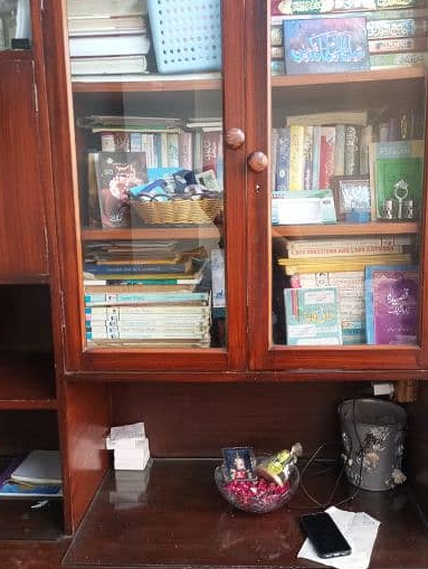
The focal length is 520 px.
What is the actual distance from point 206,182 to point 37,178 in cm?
35

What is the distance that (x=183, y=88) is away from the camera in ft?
3.56

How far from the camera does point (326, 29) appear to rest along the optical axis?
1.07 m

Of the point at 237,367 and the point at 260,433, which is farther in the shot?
the point at 260,433

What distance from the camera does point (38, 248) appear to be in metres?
1.10

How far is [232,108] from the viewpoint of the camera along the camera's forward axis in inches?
40.6

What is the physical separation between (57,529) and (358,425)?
0.75m

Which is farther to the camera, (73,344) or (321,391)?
(321,391)

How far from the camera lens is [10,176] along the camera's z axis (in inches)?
42.5

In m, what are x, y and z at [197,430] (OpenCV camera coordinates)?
(-0.05, 0.41, 1.50)

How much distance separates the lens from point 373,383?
1.40 meters

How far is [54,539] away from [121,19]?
1.14m

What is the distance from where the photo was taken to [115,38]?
1.11m

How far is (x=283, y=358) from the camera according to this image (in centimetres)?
111

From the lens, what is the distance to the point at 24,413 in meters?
1.52

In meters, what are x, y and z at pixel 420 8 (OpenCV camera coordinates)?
(0.41, -0.54, 1.01)

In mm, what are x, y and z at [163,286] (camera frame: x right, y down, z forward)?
(-115, 5, 1196)

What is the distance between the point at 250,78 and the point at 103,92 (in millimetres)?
323

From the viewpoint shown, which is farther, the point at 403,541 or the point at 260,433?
the point at 260,433

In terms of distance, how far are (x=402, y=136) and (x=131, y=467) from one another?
42.7 inches

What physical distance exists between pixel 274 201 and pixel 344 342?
0.34 m
